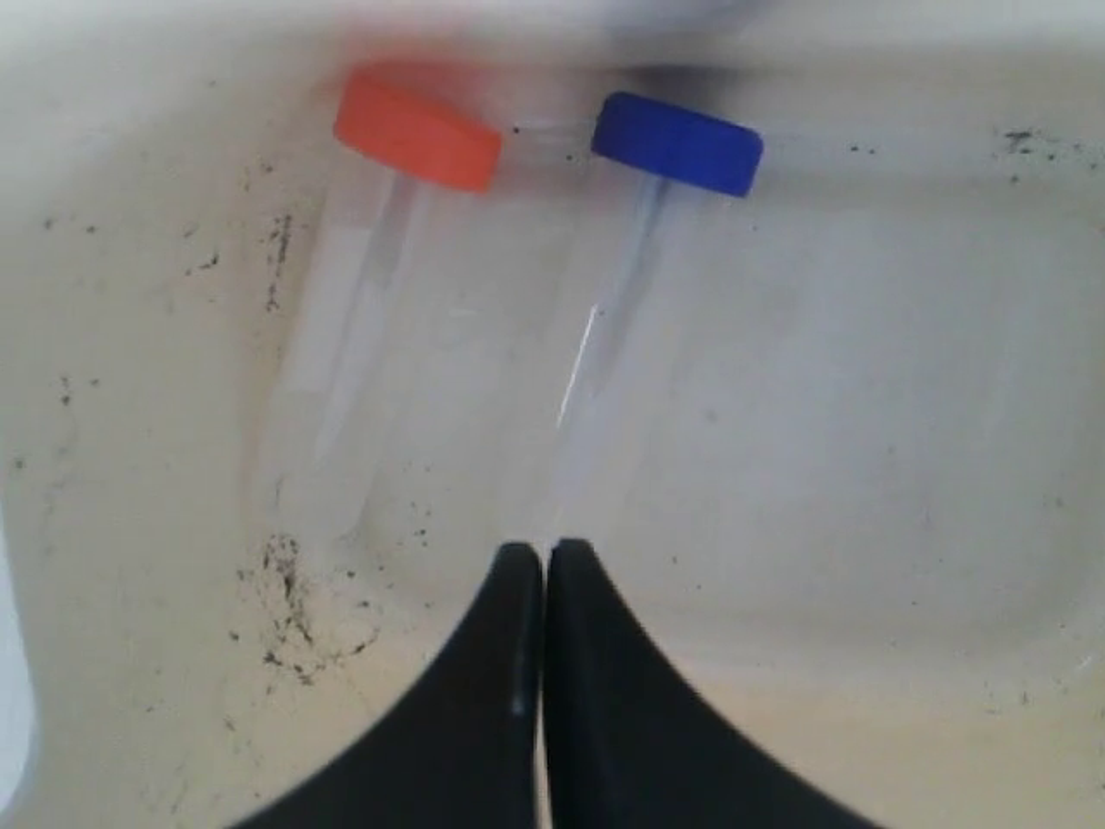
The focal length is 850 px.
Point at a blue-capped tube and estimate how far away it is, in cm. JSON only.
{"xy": [677, 142], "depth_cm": 16.4}
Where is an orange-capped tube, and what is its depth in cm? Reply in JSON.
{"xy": [418, 130], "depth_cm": 16.8}
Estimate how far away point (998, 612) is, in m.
0.213
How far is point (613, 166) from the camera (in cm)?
19.1
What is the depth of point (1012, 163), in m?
0.186
